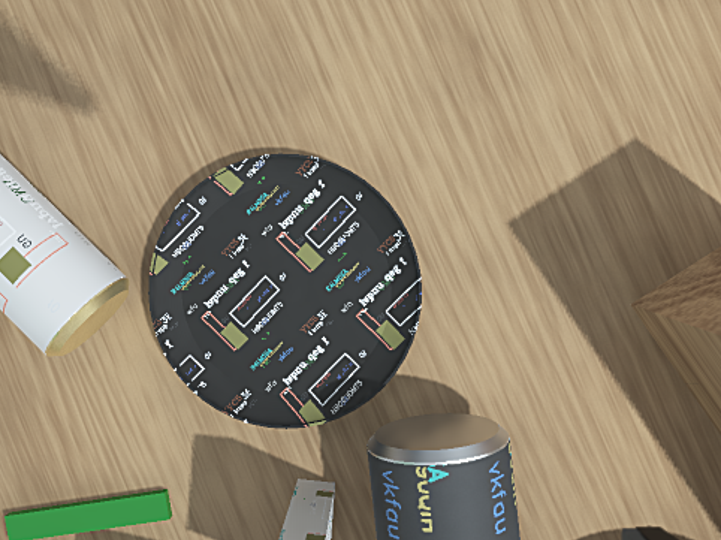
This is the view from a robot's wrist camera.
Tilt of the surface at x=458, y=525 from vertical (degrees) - 83°
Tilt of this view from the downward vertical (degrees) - 4°
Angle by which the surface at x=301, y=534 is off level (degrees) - 90°
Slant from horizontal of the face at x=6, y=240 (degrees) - 18°
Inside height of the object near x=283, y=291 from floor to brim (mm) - 8 mm
